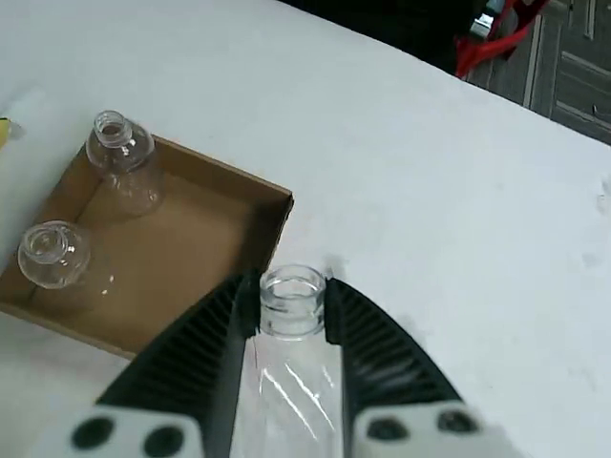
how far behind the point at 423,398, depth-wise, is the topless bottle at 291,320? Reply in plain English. Around 1.7 in, I think.
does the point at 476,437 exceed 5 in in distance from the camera No.
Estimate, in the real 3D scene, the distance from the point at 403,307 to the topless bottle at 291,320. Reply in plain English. roughly 10.3 in
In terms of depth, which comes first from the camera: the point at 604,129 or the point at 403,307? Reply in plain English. The point at 403,307 is nearer.
